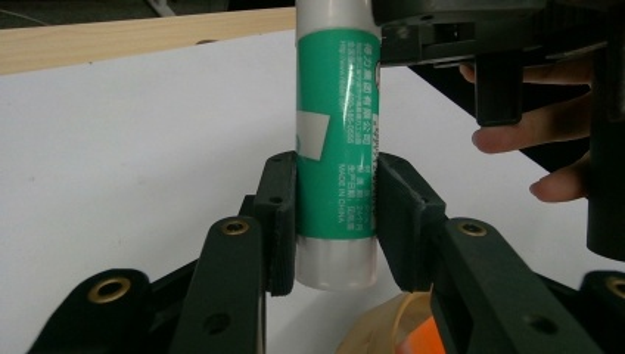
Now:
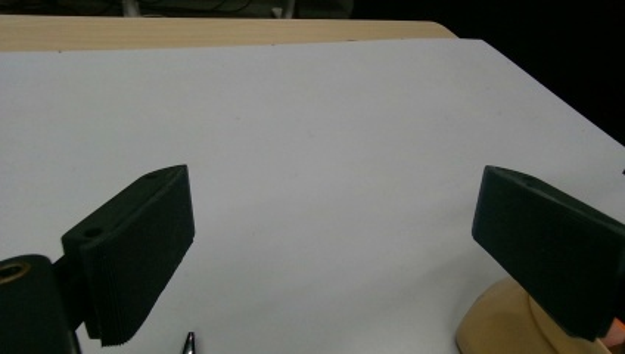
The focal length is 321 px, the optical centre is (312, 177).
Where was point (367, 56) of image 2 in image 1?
[219, 62]
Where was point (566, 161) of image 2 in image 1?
[432, 148]
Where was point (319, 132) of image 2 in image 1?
[153, 173]
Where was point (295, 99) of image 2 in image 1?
[121, 135]
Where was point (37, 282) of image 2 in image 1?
on the gripper
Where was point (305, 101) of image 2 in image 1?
[136, 134]
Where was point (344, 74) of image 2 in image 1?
[189, 89]
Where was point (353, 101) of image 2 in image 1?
[200, 122]
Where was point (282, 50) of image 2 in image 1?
[104, 69]
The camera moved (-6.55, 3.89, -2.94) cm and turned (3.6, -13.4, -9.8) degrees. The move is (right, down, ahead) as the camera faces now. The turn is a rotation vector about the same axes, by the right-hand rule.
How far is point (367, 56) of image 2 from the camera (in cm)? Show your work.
In image 1: (219, 62)
Lens distortion: small
Corrected for the turn = (219, 62) rotated by (-3.6, 13.4, 9.8) degrees = (315, 80)
Parallax in x = 315 - 367 = -52 px
Pixels from centre = 315 - 312 = 3 px
Depth = (focal length * move right - pixels from centre * move ahead) / parallax = (321 * (-6.55) - 3 * (-2.94)) / (-52) = (-2102.55 - (-8.82)) / (-52) = -2093.73 / (-52) = 40.3 cm
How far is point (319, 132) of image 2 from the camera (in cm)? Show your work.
In image 1: (153, 173)
Lens distortion: small
Corrected for the turn = (153, 173) rotated by (-3.6, 13.4, 9.8) degrees = (239, 174)
Parallax in x = 239 - 319 = -80 px
Pixels from centre = 239 - 312 = -73 px
Depth = (focal length * move right - pixels from centre * move ahead) / parallax = (321 * (-6.55) - (-73) * (-2.94)) / (-80) = (-2102.55 - 214.62) / (-80) = -2317.17 / (-80) = 29.0 cm
